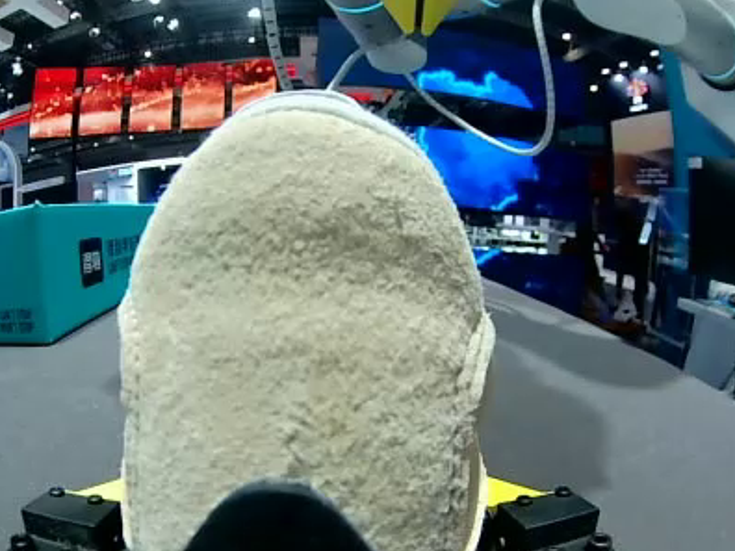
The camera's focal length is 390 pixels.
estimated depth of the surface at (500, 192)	254.1 centimeters
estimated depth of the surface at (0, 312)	26.8 centimeters
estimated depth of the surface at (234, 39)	456.1 centimeters
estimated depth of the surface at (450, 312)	6.2 centimeters
